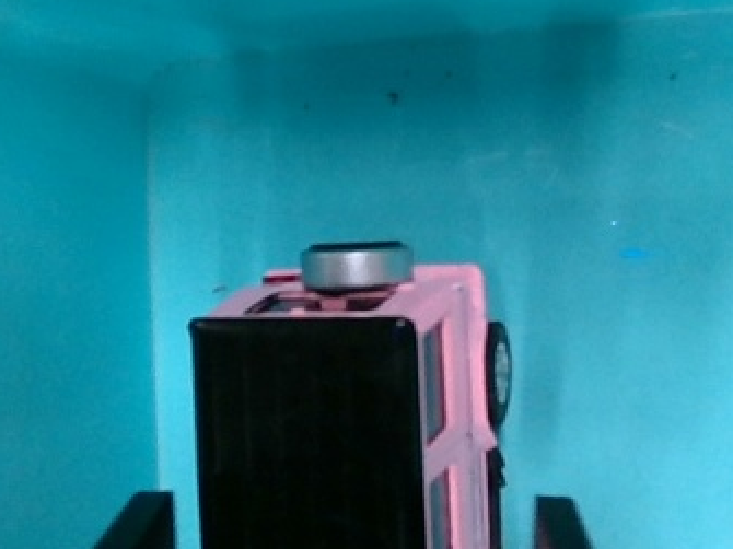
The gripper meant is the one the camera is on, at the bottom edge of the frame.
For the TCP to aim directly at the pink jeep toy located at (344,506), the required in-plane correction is 0.1 cm left and 1.6 cm up.
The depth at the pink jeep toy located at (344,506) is 13.9 cm.
